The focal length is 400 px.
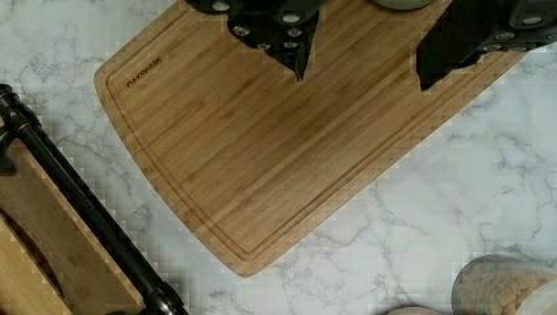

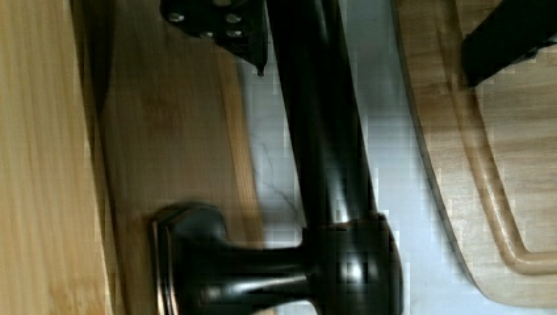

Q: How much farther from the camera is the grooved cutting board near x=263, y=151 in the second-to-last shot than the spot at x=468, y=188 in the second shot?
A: 26 centimetres
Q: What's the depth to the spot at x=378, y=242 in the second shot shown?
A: 11 centimetres
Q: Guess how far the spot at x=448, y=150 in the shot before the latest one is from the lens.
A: 44 centimetres
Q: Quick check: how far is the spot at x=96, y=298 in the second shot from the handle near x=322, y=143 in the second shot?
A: 7 centimetres
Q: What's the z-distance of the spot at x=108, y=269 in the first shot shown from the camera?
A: 42 centimetres
